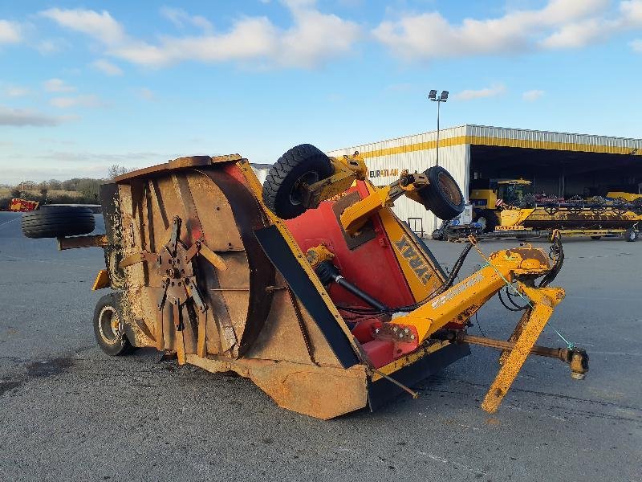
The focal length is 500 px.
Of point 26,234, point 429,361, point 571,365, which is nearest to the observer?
point 571,365

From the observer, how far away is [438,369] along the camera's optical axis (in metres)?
4.22

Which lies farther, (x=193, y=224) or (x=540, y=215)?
(x=540, y=215)

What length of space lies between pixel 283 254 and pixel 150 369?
2.30m

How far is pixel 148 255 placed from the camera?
453cm

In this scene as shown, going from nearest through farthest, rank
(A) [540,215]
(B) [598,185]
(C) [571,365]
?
(C) [571,365], (A) [540,215], (B) [598,185]

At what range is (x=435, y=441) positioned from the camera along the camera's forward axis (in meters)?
3.42

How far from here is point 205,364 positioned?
4145mm

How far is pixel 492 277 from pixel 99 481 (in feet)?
9.59

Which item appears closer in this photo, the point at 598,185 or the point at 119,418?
the point at 119,418

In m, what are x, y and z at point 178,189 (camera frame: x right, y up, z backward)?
(-1.20, 0.44, -4.20)

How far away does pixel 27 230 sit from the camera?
5.18 m

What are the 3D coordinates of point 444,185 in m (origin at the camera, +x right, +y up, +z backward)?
(1.12, 0.50, -4.49)

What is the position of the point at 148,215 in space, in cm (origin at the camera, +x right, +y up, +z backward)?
(-160, 23, -460)

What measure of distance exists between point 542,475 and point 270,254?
2.25 m

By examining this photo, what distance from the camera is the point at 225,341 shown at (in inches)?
158

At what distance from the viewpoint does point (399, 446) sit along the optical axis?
11.0ft

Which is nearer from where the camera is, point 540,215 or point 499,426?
point 499,426

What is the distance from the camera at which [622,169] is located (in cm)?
3806

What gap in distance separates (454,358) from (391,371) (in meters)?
1.06

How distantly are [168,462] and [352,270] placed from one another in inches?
101

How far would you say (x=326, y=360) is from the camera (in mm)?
3521

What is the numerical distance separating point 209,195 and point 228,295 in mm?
811
